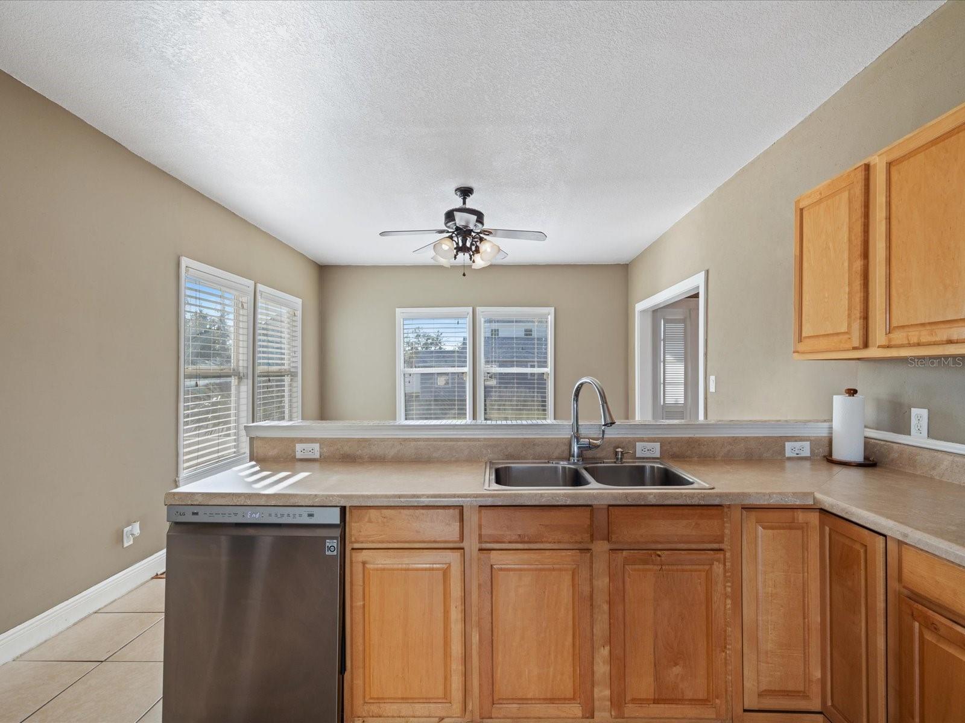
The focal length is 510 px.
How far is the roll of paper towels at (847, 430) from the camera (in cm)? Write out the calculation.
Endpoints: (847, 388), (847, 462)
Real size ≈ 31.5 cm
Apparent size = 462 − 388 = 74 px
Depth = focal length × real size ÷ apparent size = 510 × 31.5 ÷ 74 = 217.1 cm
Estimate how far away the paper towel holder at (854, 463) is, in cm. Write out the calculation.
Endpoints: (825, 460), (877, 463)
Real size ≈ 21.6 cm
Apparent size = √((877 − 825)² + (463 − 460)²) = 52 px
Depth = focal length × real size ÷ apparent size = 510 × 21.6 ÷ 52 = 211.8 cm
